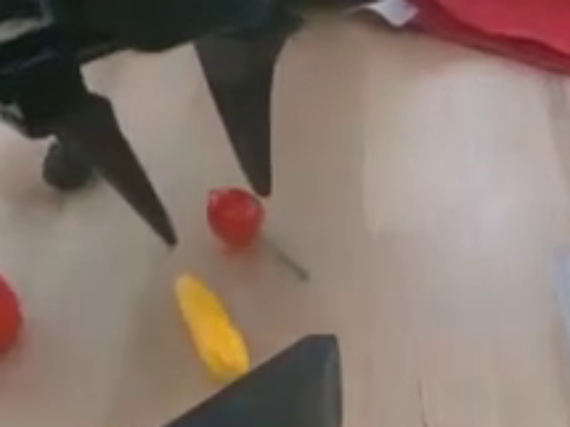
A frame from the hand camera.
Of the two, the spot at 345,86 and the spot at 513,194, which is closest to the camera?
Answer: the spot at 513,194
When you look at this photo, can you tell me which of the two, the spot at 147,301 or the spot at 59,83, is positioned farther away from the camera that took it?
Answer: the spot at 147,301
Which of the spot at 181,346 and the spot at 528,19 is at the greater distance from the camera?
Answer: the spot at 528,19
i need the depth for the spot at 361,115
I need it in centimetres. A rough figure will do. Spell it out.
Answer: forty-six centimetres
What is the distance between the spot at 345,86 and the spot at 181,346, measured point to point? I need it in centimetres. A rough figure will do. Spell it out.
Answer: twenty centimetres
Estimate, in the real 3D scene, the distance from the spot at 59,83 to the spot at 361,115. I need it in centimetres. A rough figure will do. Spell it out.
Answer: nineteen centimetres
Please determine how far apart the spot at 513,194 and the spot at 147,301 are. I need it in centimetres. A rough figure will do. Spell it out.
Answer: seventeen centimetres
